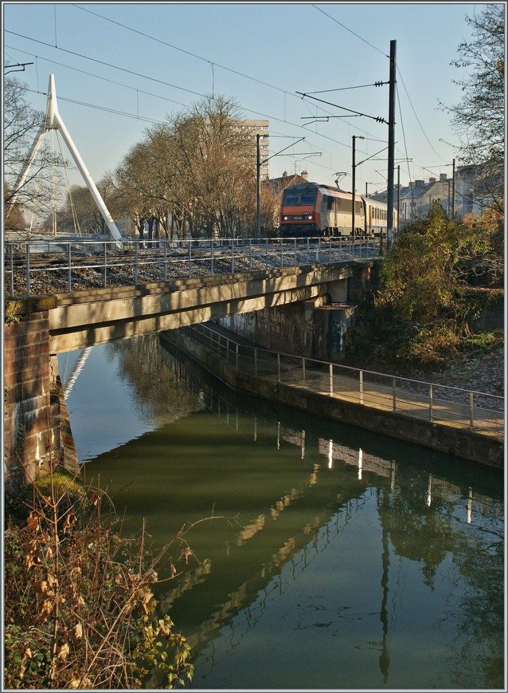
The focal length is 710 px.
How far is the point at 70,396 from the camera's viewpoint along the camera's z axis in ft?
86.1

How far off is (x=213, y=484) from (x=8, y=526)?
666 centimetres

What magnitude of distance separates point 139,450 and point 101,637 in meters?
12.4

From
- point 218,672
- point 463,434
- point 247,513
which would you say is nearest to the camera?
point 218,672

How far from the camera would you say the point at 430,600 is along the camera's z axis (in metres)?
11.1

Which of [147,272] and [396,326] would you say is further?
[396,326]

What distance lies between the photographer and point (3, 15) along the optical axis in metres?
8.22

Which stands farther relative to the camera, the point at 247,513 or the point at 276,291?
the point at 276,291

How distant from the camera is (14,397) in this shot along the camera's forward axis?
12.5 meters

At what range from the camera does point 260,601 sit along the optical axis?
1098cm

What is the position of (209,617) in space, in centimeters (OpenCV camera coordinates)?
(-66, 400, 1040)

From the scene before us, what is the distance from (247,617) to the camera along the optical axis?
34.2 feet

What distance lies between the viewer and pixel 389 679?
892 centimetres

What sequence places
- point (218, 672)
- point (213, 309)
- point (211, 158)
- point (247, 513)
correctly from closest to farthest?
point (218, 672) < point (247, 513) < point (213, 309) < point (211, 158)

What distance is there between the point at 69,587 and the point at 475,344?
2051cm

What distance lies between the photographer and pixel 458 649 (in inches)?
380

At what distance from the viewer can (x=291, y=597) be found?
11109mm

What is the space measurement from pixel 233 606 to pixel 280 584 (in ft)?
3.62

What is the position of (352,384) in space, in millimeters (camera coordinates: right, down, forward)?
(3202, 1226, 23016)

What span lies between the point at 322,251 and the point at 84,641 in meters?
24.9

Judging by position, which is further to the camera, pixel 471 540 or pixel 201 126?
pixel 201 126

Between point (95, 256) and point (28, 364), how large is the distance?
857cm

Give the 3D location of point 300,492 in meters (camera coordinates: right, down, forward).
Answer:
(1.07, 3.36, 16.23)
